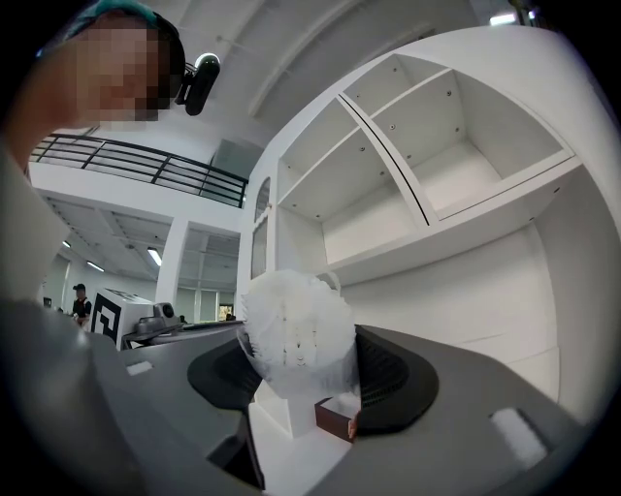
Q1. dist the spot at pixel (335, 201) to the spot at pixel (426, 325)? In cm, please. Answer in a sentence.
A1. The estimated distance from the spot at pixel (426, 325) to the spot at pixel (335, 201) is 51.7 centimetres.

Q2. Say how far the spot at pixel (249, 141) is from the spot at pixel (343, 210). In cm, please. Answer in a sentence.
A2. Taking depth into account, the spot at pixel (249, 141) and the spot at pixel (343, 210) are 339.2 centimetres apart.

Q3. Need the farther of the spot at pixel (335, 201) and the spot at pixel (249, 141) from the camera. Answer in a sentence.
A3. Out of the spot at pixel (335, 201) and the spot at pixel (249, 141), the one further from the camera is the spot at pixel (249, 141).

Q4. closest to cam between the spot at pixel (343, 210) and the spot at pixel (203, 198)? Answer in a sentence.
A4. Out of the spot at pixel (343, 210) and the spot at pixel (203, 198), closest to the camera is the spot at pixel (343, 210).

